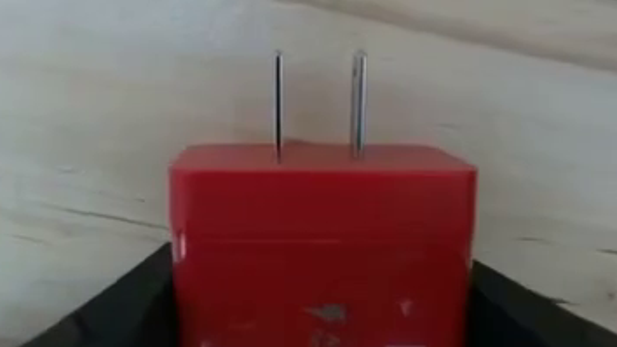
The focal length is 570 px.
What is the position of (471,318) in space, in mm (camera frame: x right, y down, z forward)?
(25, 22, 89)

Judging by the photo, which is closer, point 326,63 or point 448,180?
point 448,180

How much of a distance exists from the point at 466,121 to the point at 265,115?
38 millimetres

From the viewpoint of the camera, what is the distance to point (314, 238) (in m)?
0.08

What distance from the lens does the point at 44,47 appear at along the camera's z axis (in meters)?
0.10

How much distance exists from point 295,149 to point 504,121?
0.132 feet

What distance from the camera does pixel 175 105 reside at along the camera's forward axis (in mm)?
104

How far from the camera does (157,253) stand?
3.94 inches

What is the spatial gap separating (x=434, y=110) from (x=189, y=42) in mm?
47

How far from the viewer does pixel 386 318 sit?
0.279ft

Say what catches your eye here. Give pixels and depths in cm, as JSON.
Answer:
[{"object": "red charger-like block", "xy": [321, 295], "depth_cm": 8.4}]

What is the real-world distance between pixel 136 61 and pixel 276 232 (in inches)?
1.77

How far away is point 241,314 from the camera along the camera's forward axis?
83 millimetres

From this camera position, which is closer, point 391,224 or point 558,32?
point 391,224

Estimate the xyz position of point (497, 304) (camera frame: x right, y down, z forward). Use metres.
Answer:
(0.027, 0.019, 0.082)

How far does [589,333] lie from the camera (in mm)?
74

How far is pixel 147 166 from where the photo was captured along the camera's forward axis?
0.348 ft
